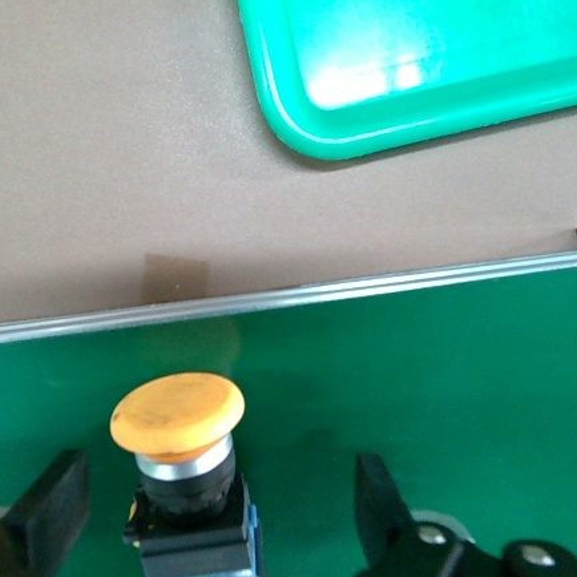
(1) in this photo, which way does the green tray seen at (376, 56) have to slide to end up at the yellow button: right or left?
1: right 2: left
Solution: 2
(2) in the photo, does the green tray seen at (376, 56) have to go down or up to get to the yellow button?
1: down 2: up
Solution: 1
(3) What is the depth of the green tray seen at (376, 56) relative to the yellow button, as seen from the camera: farther or closer?
1: farther 2: closer
Solution: 1
